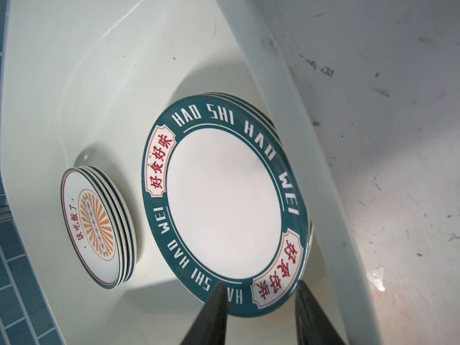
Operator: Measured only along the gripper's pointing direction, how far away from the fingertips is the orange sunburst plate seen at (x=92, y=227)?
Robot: ~188 millimetres
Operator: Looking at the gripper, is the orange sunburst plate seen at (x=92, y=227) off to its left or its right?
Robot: Left
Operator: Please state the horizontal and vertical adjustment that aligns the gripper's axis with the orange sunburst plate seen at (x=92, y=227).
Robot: 263 millimetres to the left, then 117 millimetres down
